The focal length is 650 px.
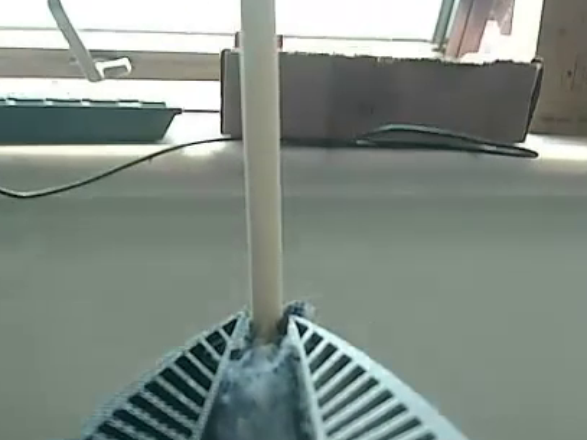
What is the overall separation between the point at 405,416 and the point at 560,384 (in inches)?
17.79

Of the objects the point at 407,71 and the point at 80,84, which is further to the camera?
the point at 80,84

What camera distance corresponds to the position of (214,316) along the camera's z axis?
440 millimetres

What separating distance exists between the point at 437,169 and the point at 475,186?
0.029m

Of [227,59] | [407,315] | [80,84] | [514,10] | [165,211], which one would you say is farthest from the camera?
[80,84]

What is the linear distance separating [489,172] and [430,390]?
0.173 meters

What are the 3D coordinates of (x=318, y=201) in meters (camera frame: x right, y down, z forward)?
(0.016, -0.012, 0.430)

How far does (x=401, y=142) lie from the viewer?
405mm

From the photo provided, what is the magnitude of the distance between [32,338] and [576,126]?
41.7cm

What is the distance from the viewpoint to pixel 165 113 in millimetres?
389

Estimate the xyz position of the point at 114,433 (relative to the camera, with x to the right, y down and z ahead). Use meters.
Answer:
(-0.028, 0.033, 0.100)

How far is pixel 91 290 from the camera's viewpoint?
0.422 meters

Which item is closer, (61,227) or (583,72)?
(61,227)

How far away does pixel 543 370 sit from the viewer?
495 millimetres

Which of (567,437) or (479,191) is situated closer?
(479,191)

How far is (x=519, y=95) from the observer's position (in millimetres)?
394

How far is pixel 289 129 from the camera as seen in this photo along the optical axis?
0.397m

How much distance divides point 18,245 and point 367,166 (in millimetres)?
224

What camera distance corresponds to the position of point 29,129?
37.1cm

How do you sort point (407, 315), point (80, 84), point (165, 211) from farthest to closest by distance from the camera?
point (80, 84) > point (407, 315) > point (165, 211)

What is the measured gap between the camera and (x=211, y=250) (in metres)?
0.428

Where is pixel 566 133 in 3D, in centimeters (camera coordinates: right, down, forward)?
(20.4, -6.5, 49.7)

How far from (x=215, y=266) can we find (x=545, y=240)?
23.4 cm
